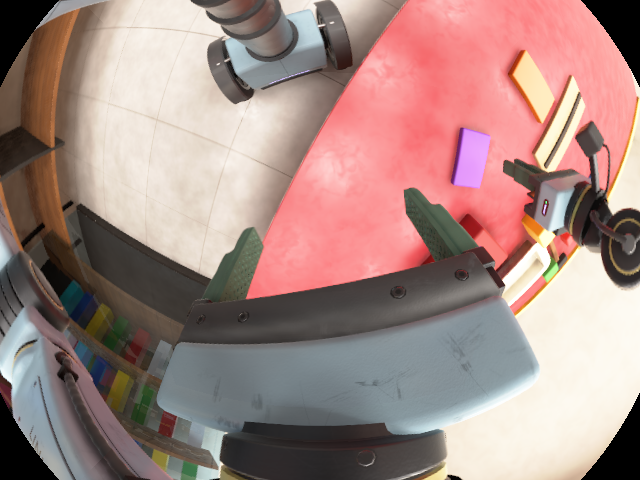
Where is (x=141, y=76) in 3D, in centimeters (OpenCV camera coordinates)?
(-115.9, -106.2, 73.6)

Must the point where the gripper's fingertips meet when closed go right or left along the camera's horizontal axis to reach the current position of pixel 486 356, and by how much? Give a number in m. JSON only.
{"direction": "right", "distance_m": 0.031}

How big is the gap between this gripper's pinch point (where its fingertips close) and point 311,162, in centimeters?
21.8

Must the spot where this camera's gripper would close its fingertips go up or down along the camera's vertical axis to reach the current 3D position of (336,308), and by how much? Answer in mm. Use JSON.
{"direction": "down", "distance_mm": 35}

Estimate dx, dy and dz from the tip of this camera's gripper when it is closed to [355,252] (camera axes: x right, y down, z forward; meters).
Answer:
(0.068, 0.041, 0.290)

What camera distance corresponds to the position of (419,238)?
41.8 centimetres

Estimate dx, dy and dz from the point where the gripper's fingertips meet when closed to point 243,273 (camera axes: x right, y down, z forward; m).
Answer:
(-0.054, 0.036, -0.026)

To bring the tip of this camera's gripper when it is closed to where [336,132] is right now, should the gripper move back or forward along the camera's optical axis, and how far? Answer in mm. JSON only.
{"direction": "forward", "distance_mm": 155}

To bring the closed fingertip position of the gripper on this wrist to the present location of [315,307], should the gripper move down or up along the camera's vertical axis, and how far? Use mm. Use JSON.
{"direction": "down", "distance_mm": 35}

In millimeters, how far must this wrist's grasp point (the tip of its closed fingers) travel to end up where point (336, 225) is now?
255

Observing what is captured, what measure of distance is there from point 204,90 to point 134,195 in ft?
3.382

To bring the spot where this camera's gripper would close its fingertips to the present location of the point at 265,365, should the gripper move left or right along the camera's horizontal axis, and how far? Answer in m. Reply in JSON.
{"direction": "left", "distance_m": 0.021}

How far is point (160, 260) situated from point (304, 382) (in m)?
2.044

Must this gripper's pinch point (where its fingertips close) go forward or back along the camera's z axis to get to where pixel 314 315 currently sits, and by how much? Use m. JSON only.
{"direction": "back", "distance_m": 0.092}

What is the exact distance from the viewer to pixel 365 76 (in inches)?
9.93

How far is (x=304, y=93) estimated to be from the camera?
92.4 cm

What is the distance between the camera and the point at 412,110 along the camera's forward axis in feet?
0.910

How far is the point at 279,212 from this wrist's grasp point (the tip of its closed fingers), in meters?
0.256

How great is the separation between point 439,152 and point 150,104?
1586 millimetres

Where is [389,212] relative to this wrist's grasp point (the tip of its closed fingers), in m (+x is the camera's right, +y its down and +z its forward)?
(0.125, -0.037, 0.235)
